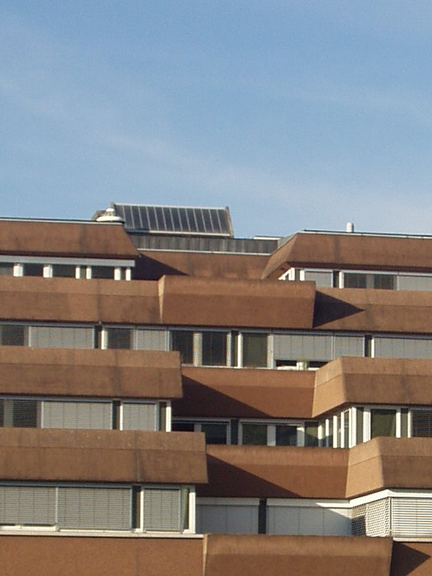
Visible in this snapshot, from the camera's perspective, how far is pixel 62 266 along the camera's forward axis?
59.2m

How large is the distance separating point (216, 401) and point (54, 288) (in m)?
7.51

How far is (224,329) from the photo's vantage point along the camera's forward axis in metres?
55.9

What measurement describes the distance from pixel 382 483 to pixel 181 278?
12.4 m

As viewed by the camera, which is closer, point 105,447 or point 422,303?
point 105,447

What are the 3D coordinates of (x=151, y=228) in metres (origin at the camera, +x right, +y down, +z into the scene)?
(-3.21, -2.95, 72.23)

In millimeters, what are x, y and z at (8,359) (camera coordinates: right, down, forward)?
(-7355, 2548, 50780)

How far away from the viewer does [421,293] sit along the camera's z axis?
57002mm

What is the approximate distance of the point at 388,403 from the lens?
169 ft

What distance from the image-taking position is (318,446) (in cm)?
5489

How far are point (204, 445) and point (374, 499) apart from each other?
259 inches

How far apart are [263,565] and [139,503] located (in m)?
4.66

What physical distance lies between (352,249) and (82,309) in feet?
43.1

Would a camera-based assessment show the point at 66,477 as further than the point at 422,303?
No

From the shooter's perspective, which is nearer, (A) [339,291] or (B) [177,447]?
(B) [177,447]

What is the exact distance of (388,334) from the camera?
186 feet

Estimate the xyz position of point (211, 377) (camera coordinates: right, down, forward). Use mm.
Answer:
(-190, 3434, 54671)

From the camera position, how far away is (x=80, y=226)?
196ft

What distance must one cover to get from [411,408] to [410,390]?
801 millimetres

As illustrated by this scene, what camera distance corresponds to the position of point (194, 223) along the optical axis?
241 feet

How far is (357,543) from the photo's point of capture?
47.2 m
